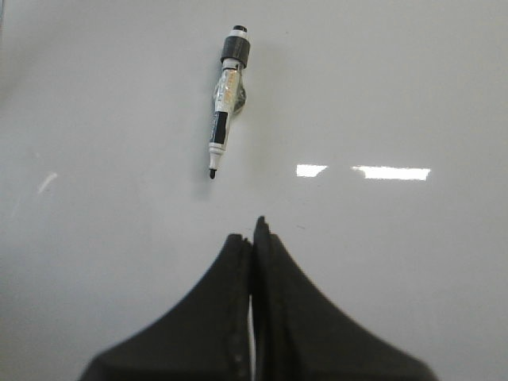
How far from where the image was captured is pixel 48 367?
362 millimetres

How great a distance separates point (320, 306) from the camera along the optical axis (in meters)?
0.08

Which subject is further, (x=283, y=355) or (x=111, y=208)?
(x=111, y=208)

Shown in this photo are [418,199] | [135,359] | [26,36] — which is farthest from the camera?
[26,36]

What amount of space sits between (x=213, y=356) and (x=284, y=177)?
0.30 m

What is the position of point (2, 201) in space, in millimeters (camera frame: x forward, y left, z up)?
(370, 238, -27)

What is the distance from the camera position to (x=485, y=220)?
34.3cm

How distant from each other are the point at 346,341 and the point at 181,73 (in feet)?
1.12

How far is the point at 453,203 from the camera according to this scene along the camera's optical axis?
1.138 ft

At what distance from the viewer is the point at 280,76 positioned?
368mm

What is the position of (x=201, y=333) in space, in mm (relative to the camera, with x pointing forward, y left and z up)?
(67, 9, -27)

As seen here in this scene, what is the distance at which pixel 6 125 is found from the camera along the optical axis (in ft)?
1.24

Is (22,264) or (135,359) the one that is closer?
(135,359)

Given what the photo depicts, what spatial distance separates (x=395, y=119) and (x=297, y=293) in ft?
1.00

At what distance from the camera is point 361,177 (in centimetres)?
35.4

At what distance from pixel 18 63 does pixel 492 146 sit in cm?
45.0

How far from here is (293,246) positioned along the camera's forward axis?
0.35 meters
